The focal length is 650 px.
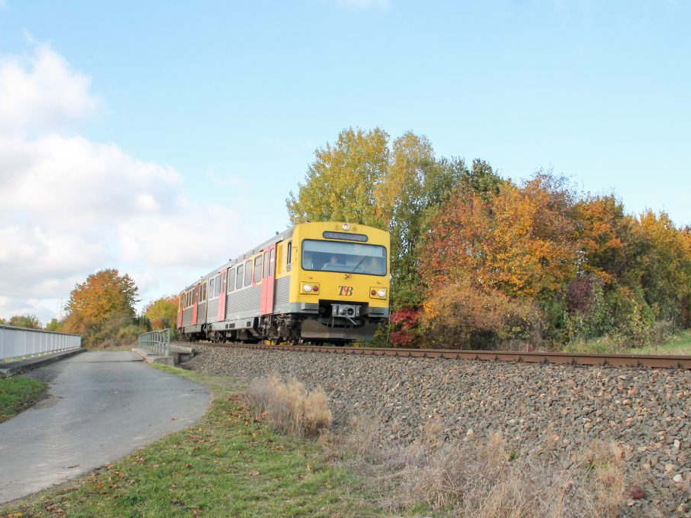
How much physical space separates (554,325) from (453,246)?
5.68 metres

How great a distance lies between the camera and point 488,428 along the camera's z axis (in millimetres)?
8338

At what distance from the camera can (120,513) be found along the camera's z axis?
5490mm

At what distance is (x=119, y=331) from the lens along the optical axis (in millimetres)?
57089

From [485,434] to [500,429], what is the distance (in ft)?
0.75

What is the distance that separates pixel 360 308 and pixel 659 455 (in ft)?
37.9

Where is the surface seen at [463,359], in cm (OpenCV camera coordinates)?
(212, 181, 1173)

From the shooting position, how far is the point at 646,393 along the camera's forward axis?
7506 mm

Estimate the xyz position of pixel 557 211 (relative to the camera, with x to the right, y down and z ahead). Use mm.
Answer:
(9934, -2200, 30580)

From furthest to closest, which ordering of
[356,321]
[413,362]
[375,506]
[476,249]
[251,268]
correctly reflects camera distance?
[476,249]
[251,268]
[356,321]
[413,362]
[375,506]

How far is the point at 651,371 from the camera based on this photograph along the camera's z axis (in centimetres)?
816

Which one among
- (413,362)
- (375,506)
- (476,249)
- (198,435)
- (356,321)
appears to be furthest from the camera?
(476,249)

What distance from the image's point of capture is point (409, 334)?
30616 millimetres

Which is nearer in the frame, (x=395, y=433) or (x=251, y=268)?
(x=395, y=433)

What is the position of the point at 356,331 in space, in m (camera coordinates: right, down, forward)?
(0.31, 1.98, 17.81)

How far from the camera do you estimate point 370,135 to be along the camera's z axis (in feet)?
125

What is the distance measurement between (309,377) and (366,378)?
1.97 m

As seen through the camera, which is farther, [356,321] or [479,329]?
[479,329]

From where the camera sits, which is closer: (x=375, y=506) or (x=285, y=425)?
(x=375, y=506)

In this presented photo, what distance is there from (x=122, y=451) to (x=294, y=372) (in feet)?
23.0

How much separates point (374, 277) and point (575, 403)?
10.0 meters

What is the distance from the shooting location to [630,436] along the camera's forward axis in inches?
272

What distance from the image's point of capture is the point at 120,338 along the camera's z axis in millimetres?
55462
